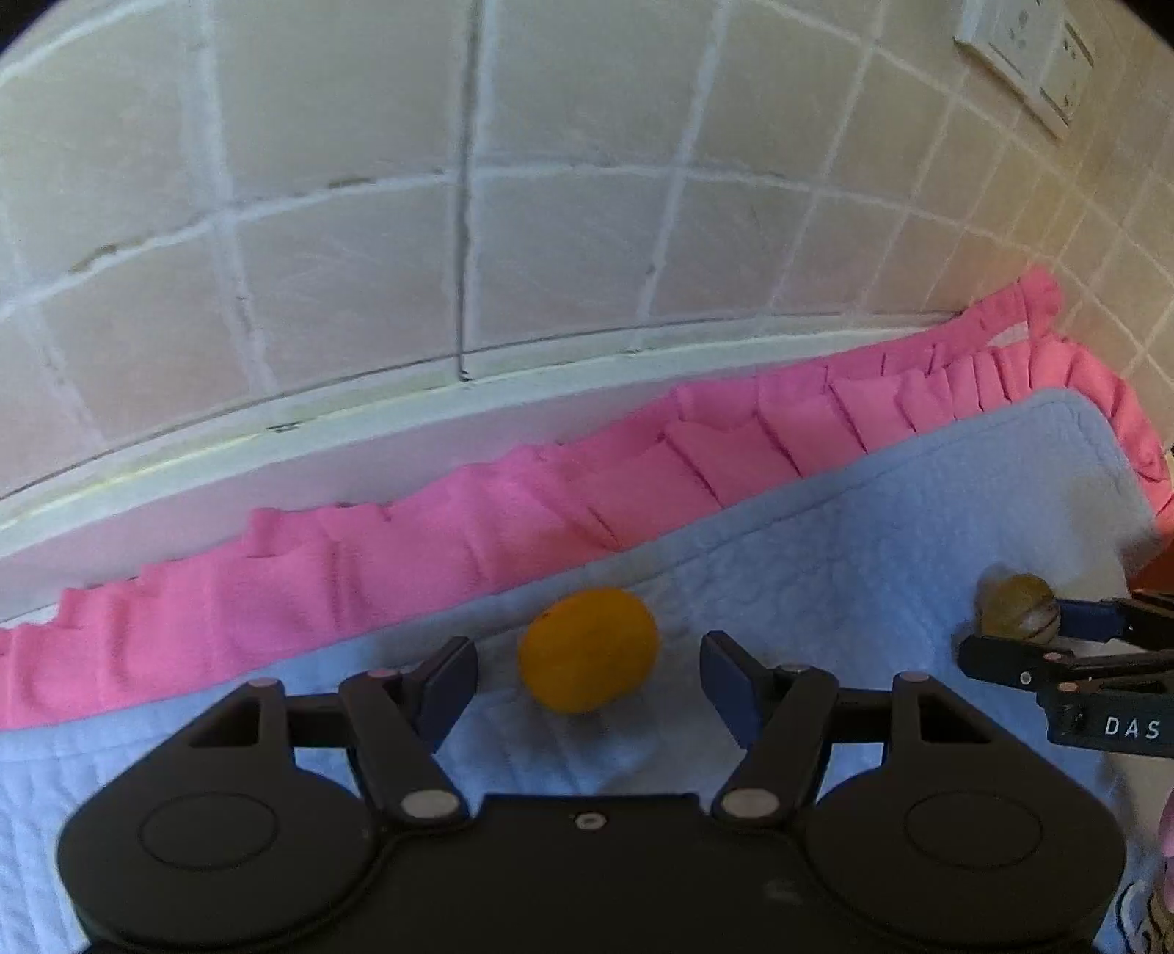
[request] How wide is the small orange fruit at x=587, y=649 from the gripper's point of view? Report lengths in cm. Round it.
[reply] About 4 cm, judging by the image.
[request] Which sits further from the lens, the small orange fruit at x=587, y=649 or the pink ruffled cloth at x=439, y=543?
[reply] The pink ruffled cloth.
